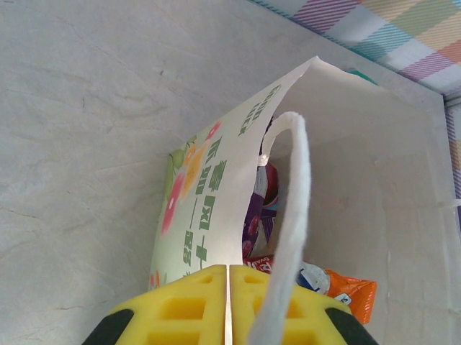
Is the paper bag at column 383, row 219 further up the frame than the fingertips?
yes

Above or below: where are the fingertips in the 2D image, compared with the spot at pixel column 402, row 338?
above

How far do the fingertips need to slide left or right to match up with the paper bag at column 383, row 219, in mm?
right 132 mm

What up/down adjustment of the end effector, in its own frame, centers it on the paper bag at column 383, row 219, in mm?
down 66 mm

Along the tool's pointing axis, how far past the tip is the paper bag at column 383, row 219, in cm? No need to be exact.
13 cm

